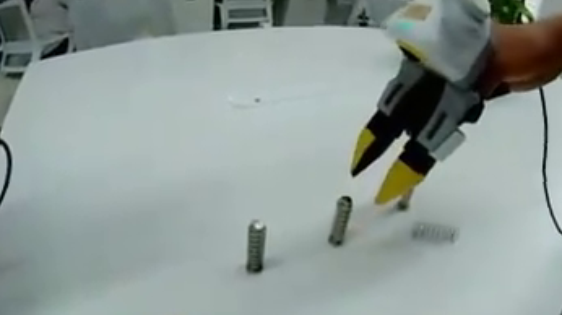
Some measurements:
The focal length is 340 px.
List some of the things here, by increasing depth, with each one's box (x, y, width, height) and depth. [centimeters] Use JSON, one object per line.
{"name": "metal spring", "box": [245, 221, 21, 52], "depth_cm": 28.2}
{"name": "metal spring", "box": [328, 196, 24, 51], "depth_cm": 32.7}
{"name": "metal spring", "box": [413, 222, 45, 22], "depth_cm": 38.3}

